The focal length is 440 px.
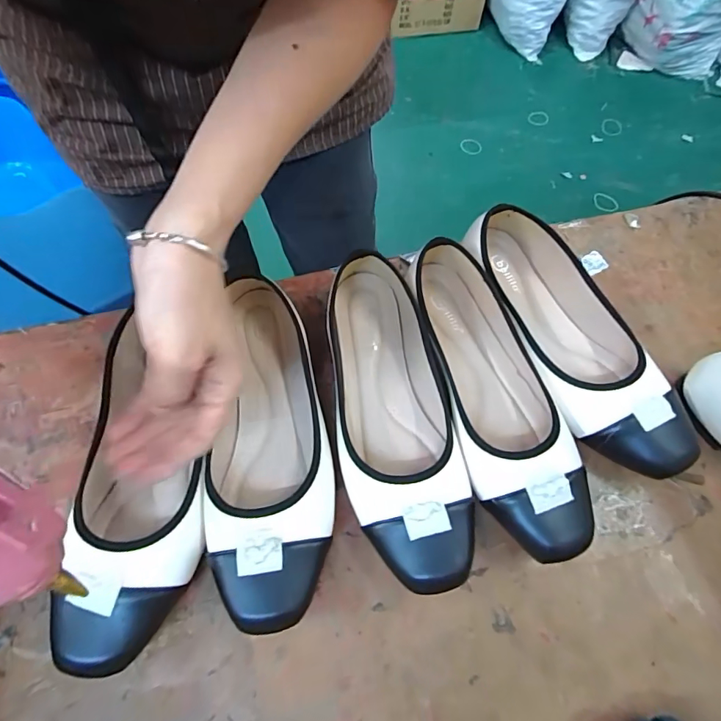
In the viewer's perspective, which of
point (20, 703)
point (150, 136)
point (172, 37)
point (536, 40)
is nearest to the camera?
point (20, 703)

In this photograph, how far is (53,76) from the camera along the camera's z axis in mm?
371

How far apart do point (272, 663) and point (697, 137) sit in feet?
6.65

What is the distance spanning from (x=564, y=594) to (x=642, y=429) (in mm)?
125

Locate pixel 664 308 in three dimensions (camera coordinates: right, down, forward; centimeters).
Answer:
(27.7, -4.7, 40.4)

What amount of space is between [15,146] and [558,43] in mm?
1941

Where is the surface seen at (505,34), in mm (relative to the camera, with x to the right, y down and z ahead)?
(551, -1241, 1686)

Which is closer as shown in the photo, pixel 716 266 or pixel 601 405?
pixel 601 405

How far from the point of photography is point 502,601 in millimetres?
298

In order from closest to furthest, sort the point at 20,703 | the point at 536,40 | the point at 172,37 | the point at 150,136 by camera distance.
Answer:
the point at 20,703 → the point at 172,37 → the point at 150,136 → the point at 536,40

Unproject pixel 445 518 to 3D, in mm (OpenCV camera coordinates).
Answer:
(54, 100, 280)

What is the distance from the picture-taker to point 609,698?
0.27 m

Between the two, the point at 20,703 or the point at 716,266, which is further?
the point at 716,266

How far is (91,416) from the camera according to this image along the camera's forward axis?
13.72 inches

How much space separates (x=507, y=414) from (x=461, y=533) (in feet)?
0.33

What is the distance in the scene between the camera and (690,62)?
1.64m

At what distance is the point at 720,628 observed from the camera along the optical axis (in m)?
0.29

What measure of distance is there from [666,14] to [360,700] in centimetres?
213.9

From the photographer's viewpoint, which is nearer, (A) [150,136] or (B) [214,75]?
(B) [214,75]

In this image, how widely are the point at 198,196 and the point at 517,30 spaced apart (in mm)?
1938

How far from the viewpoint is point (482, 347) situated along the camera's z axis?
36.4cm

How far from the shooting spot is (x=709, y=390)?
0.33m

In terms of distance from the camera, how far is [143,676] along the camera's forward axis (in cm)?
27.5
